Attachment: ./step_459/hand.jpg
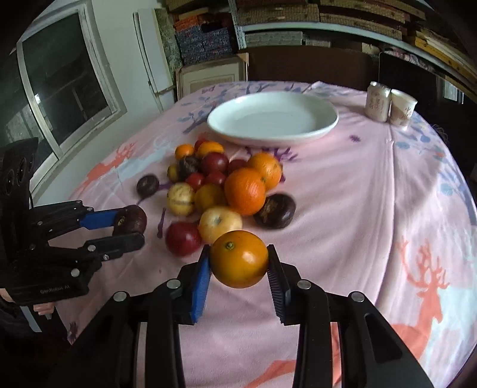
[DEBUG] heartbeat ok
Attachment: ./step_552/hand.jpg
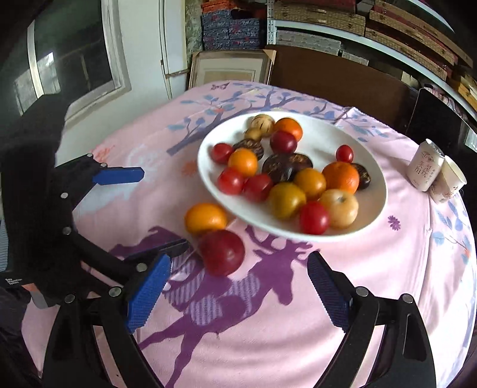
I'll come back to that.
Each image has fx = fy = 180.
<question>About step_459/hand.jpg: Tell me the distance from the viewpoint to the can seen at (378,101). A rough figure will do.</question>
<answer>About 28 cm.</answer>
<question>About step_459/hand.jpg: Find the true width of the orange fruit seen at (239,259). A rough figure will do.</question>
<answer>That'd be about 3 cm.</answer>
